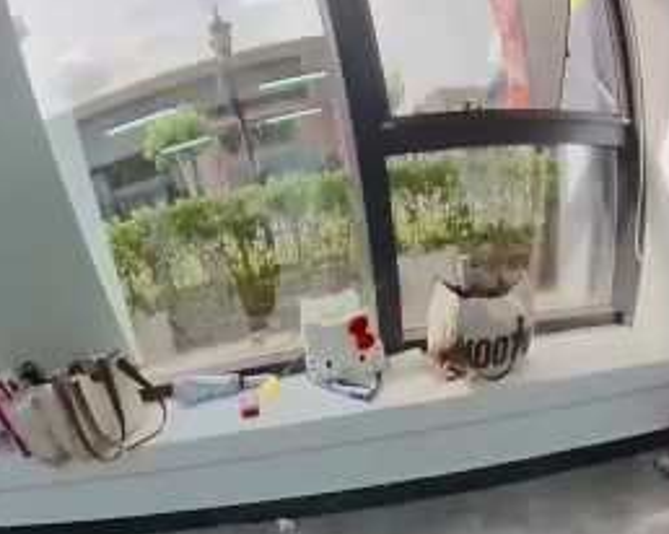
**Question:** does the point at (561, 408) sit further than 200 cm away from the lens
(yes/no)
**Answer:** No

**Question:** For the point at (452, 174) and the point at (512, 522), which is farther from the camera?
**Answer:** point at (452, 174)

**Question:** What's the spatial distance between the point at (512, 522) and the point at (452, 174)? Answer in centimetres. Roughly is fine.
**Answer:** 108

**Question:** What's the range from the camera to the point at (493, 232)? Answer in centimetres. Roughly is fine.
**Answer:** 137

